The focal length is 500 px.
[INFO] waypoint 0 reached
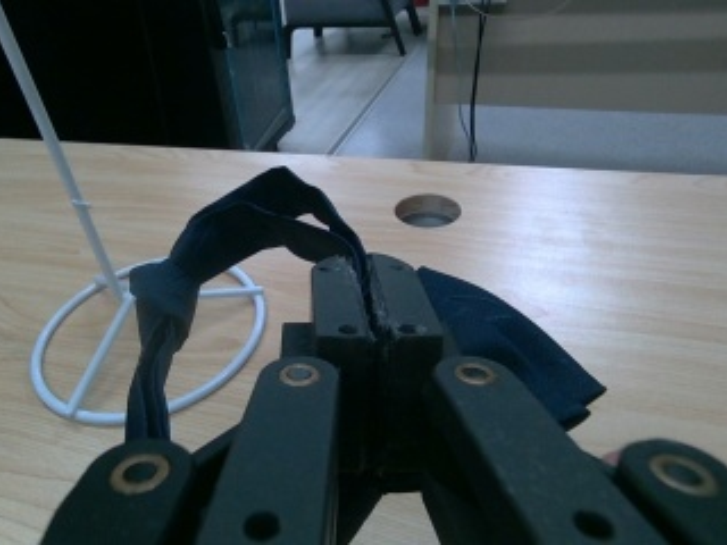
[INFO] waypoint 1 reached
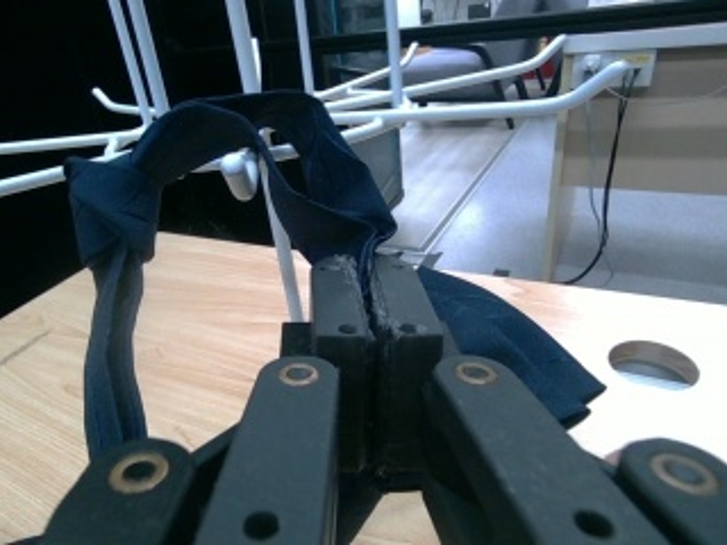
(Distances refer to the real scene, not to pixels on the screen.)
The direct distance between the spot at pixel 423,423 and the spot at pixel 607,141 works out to 1.4 m.
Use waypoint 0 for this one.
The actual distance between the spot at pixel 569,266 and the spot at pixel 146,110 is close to 1.3 m.
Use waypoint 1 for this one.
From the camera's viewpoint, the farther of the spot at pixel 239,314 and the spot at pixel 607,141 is the spot at pixel 607,141.
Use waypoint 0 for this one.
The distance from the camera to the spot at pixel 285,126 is 2.1 m.
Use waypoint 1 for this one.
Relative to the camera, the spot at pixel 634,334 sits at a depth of 0.4 m.
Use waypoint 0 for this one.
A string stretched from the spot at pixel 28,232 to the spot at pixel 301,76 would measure 2.7 m.
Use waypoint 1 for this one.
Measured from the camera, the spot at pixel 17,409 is 0.3 m away.
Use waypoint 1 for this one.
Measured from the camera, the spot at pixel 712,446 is 0.3 m away.
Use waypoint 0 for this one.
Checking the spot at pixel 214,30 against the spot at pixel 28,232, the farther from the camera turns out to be the spot at pixel 214,30.
